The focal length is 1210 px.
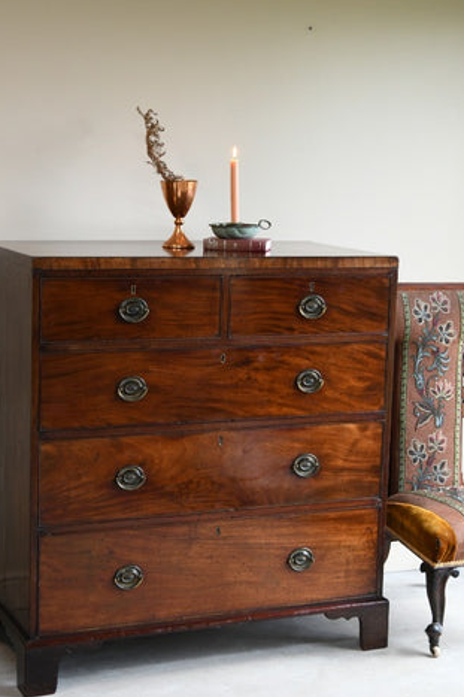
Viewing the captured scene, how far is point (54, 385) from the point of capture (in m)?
3.02

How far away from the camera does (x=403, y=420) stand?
12.2ft

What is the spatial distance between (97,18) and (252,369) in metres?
1.19

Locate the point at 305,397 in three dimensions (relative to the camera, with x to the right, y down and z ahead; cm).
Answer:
(20, 13, 328)

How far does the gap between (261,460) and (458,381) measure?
0.82 m

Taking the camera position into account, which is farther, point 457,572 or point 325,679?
point 457,572

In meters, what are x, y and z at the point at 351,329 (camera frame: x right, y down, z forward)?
(0.32, -0.05, 3.30)

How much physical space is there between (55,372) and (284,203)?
120cm

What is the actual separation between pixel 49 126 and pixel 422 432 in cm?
146

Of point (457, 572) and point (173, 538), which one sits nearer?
point (173, 538)

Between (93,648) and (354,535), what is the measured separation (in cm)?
80

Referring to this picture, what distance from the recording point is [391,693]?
125 inches

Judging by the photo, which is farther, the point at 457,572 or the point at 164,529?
the point at 457,572

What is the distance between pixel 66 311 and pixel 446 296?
132cm

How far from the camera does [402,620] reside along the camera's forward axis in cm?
370

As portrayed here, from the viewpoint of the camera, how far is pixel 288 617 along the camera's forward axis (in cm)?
341

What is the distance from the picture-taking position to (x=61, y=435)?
3048mm

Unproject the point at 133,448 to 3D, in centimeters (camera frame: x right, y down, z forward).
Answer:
(-25, 26, 313)

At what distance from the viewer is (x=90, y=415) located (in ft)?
10.1

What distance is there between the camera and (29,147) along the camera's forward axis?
3596 millimetres

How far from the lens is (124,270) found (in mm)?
3020
